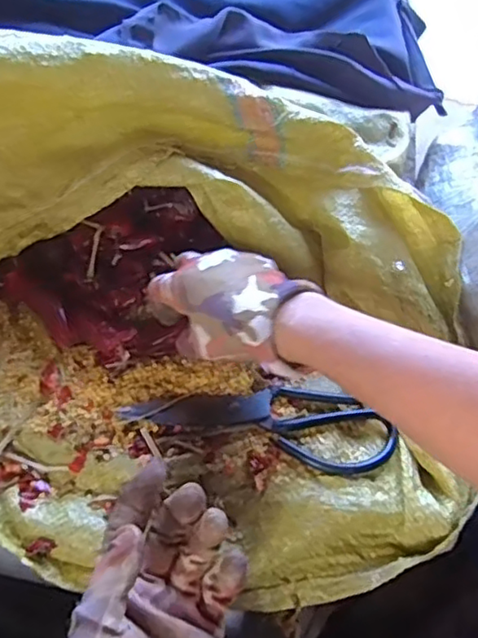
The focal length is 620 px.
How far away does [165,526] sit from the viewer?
0.369 meters

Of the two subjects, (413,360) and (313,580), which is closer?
(413,360)

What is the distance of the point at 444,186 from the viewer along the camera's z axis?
24.13 inches

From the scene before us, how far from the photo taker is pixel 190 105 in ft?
1.589

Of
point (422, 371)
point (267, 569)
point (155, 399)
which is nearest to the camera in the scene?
point (422, 371)

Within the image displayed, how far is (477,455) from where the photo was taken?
13.76 inches

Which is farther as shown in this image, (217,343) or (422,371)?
(217,343)

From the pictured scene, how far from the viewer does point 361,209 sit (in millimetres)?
503

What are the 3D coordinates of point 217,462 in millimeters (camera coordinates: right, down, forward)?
(-14, 97, 439)

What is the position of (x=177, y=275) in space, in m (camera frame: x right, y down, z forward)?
(-0.043, -0.032, 0.441)

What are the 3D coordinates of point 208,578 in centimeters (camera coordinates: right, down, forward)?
(-1.6, 14.5, 36.6)

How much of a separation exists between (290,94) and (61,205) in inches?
10.27

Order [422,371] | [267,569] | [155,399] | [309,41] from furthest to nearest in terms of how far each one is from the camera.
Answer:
[309,41]
[155,399]
[267,569]
[422,371]

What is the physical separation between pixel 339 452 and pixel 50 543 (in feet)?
0.662

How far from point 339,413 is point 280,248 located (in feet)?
0.450

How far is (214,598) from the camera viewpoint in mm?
366

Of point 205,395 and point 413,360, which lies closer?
point 413,360

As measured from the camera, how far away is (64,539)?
0.415m

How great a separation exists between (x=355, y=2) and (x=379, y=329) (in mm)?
553

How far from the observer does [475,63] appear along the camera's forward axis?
2138 mm

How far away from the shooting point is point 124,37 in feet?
1.887

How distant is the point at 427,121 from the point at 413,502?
150.0cm

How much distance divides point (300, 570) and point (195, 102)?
0.350 m
